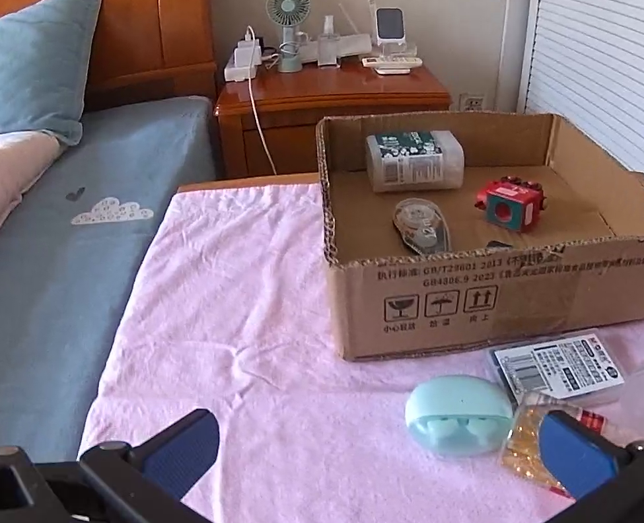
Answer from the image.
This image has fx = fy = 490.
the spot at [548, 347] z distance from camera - 28.7 cm
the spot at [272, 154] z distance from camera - 100.0 cm
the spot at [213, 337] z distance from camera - 33.2 cm
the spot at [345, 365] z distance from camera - 30.4 cm
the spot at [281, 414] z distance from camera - 27.7 cm
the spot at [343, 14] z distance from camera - 118.6 cm
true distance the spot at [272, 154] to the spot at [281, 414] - 79.0 cm
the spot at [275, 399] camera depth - 28.4 cm
